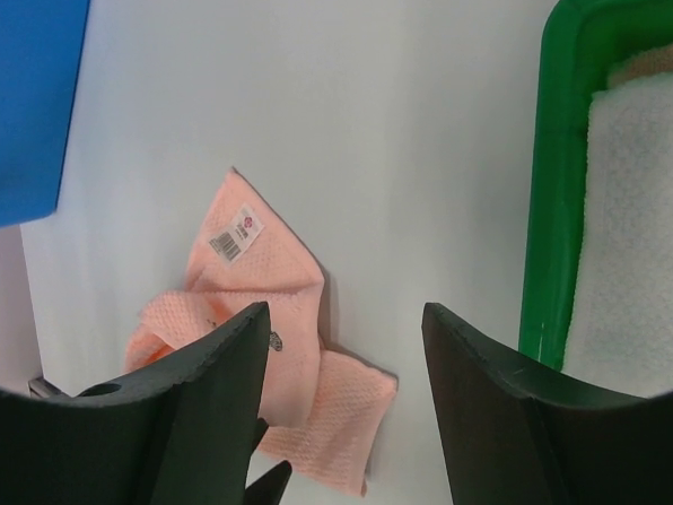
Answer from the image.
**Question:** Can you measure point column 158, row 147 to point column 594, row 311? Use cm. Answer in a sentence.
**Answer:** The distance separating point column 158, row 147 and point column 594, row 311 is roughly 39.1 centimetres.

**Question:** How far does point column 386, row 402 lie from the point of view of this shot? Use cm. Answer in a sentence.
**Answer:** Point column 386, row 402 appears at a camera distance of 30.6 centimetres.

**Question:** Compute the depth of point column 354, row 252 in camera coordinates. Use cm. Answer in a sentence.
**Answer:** Point column 354, row 252 sits 30.8 centimetres from the camera.

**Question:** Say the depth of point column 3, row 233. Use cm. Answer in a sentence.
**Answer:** In this image, the depth of point column 3, row 233 is roughly 73.4 centimetres.

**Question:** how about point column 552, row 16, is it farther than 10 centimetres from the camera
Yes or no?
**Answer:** yes

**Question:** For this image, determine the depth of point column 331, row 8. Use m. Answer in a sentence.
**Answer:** The range from the camera to point column 331, row 8 is 0.289 metres.

